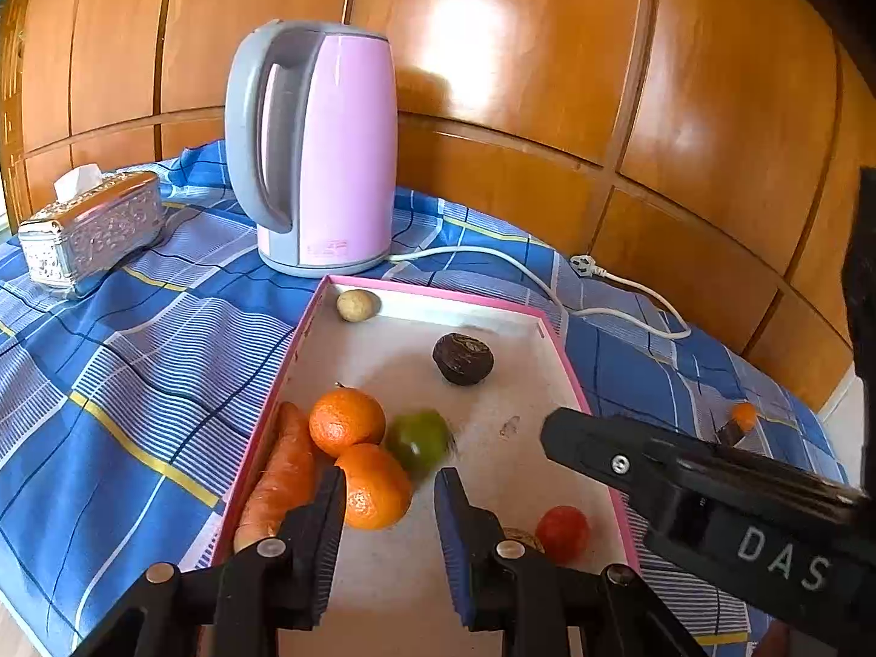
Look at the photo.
To pick up the dark wrinkled fruit at [463, 357], how wide is it across? No need to be exact.
Approximately 4 cm
If you measured straight from the carrot at [285, 486] to the dark wrinkled fruit at [463, 357] with a ruler, what would you get? No need to be exact.
Approximately 14 cm
What is the distance between the camera and the carrot? No need to be exact.
Approximately 15 cm
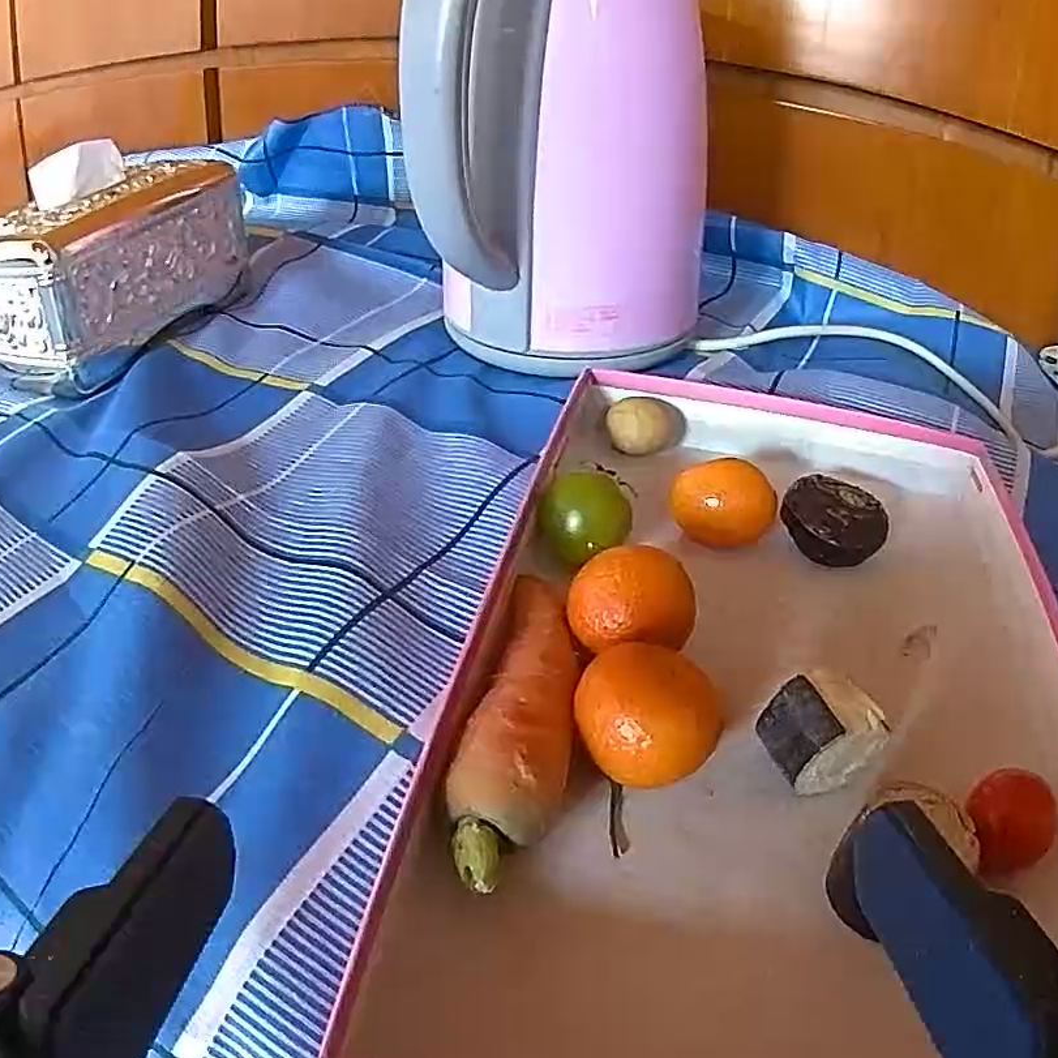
To pick up the carrot, how wide is it across? No need to be exact.
Approximately 3 cm
If you measured straight from the green fruit at [582, 517] to the red tomato at [1009, 805] with a ruler, what would you get? No need to be exact.
Approximately 16 cm
What is the distance between the camera and the carrot? No need to be exact.
Approximately 18 cm
